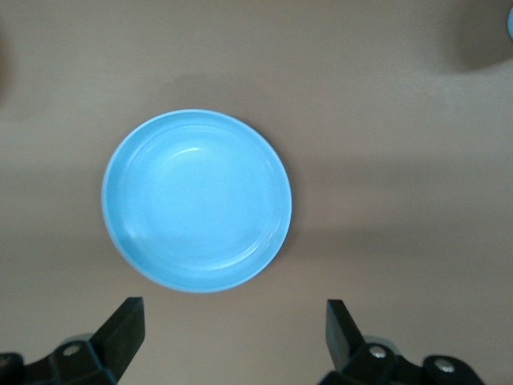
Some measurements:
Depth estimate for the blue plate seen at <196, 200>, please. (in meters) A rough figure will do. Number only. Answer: 0.34
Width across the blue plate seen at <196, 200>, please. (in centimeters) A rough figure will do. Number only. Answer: 20
